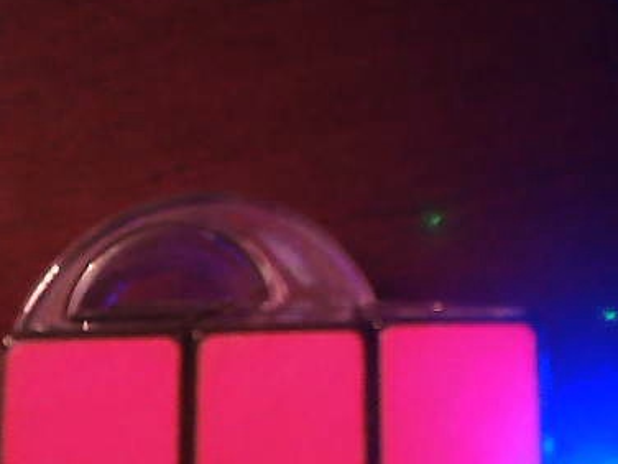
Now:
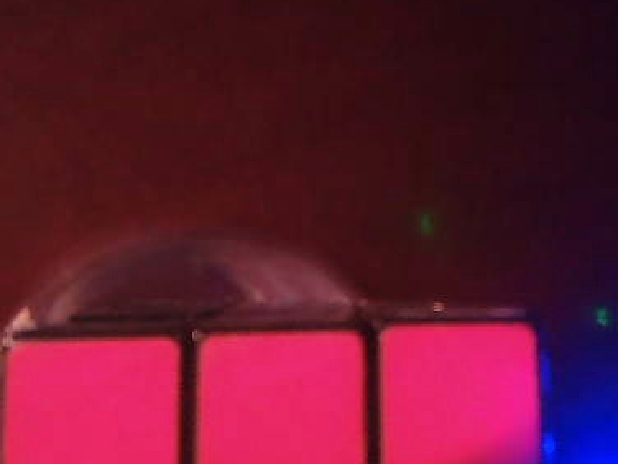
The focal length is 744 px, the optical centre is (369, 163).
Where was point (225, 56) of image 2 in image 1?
[240, 44]
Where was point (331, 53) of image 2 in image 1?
[337, 43]
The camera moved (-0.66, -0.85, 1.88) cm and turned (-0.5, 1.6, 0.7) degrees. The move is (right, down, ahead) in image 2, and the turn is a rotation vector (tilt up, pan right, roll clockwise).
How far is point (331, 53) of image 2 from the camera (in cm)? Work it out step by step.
Same point in image 1: (337, 43)
Lens distortion: small
Without the rotation = (337, 43) rotated by (0.5, -1.6, -0.7) degrees = (315, 37)
Parallax in x = 315 - 331 = -16 px
Pixels from centre = 315 - 369 = -54 px
Depth = (focal length · move right - pixels from centre · move ahead) / parallax = (744 · (-0.66) - (-54) · 1.88) / (-16) = (-491.04 - (-101.52)) / (-16) = -389.52 / (-16) = 24.3 cm
